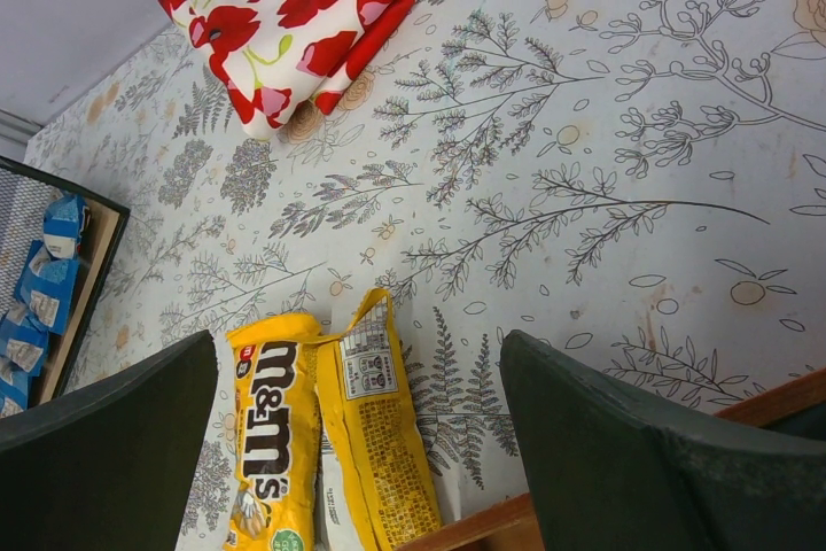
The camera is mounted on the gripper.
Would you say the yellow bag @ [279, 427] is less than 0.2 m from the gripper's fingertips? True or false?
true

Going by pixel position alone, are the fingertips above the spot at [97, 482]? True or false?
true

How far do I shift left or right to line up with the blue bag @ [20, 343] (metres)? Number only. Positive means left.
0.31

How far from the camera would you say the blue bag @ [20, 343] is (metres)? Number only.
0.44

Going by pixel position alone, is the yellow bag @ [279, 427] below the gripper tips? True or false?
true

